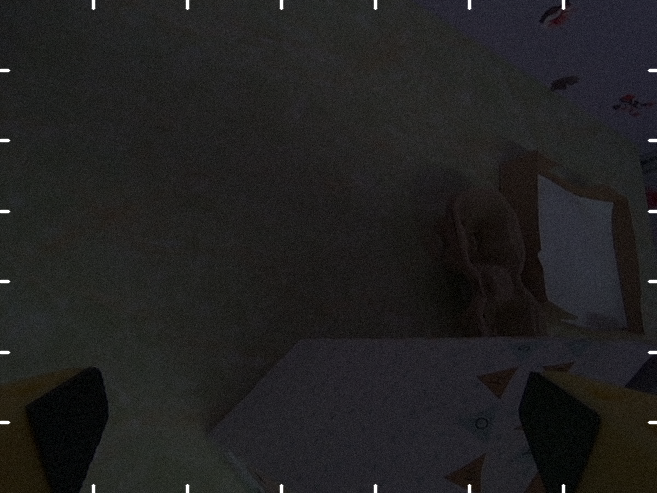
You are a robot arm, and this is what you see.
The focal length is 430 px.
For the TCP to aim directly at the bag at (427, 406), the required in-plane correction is 54 mm right and 96 mm down.
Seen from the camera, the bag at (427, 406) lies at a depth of 199 mm.
